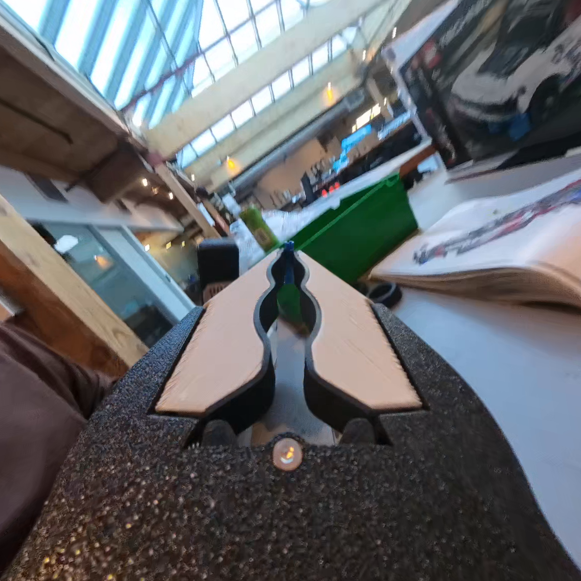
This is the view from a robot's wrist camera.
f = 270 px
How far apart are pixel (545, 310) and pixel (285, 339) in real space, point to point in millimetres? Digits only.

307

Need depth of pixel (568, 263) from the camera. Measure in millimetres. Digits only.

175

Next: pixel (545, 310) or pixel (518, 382), which is closer to the camera?

pixel (518, 382)

Who's farther from the camera here, pixel (285, 339) or pixel (124, 297)?

pixel (124, 297)

How far away from the viewer does pixel (137, 151) sit in millimetres? Digits only.

4671

At what distance from the camera does pixel (88, 55) appear in millimetres? Digits only.

3659

